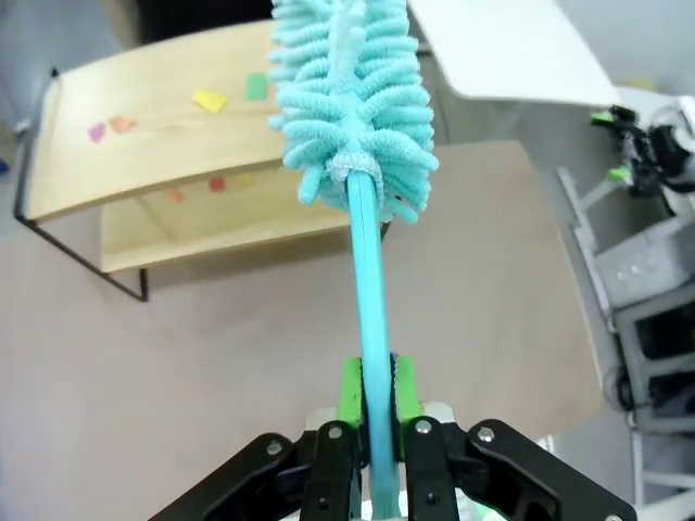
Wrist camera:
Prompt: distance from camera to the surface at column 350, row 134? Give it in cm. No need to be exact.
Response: 14 cm

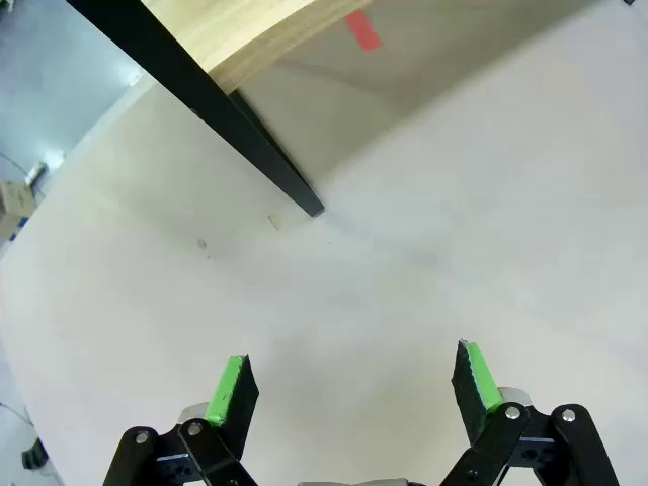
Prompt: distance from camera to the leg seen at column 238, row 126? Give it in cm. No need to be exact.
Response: 12 cm

